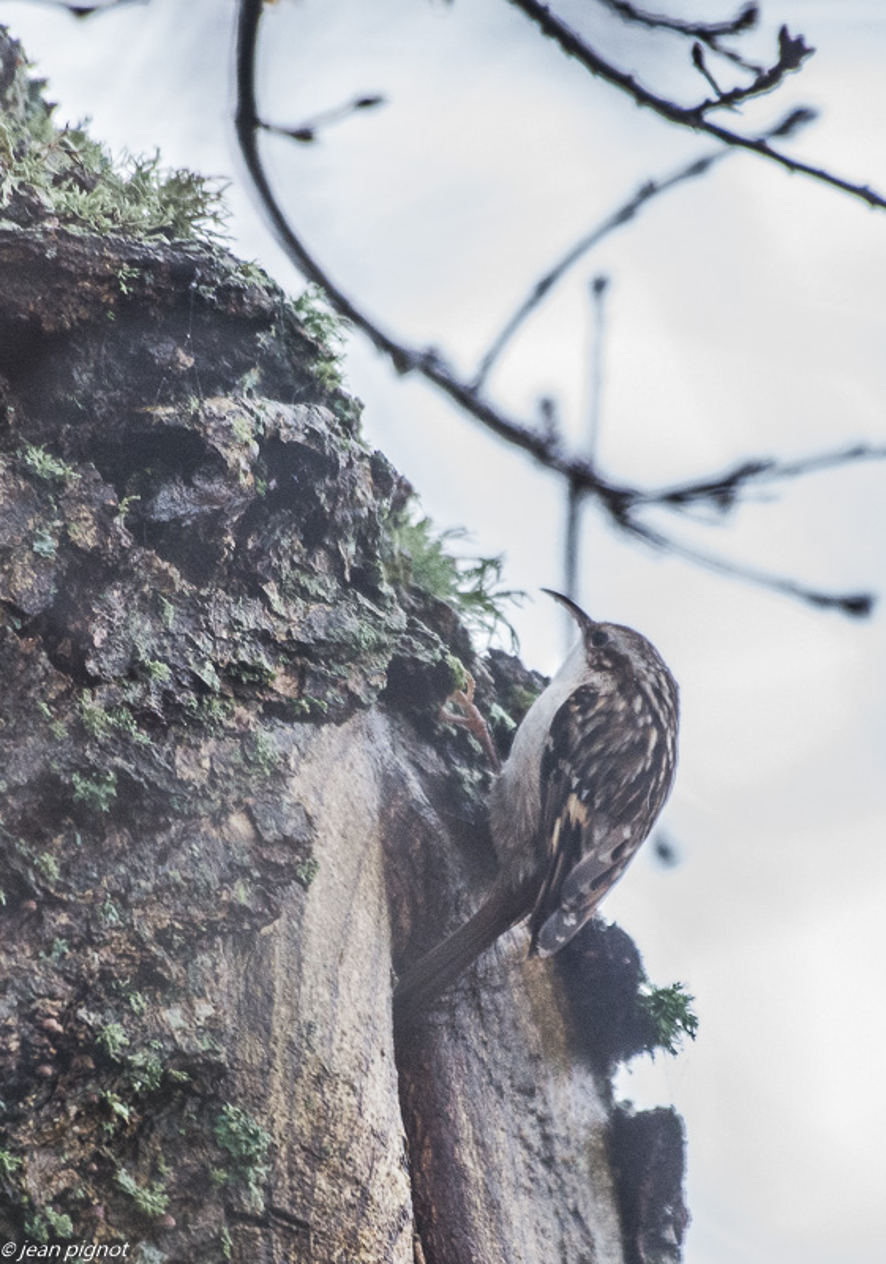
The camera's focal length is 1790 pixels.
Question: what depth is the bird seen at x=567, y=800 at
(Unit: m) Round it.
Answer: 0.47 m

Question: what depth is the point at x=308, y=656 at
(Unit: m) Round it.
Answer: 0.38 m

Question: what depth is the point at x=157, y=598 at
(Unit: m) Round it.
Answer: 0.36 m

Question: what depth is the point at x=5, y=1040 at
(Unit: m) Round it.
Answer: 0.32 m

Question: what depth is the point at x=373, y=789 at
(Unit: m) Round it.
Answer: 0.39 m

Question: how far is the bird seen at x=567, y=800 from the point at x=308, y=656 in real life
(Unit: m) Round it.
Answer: 0.11 m

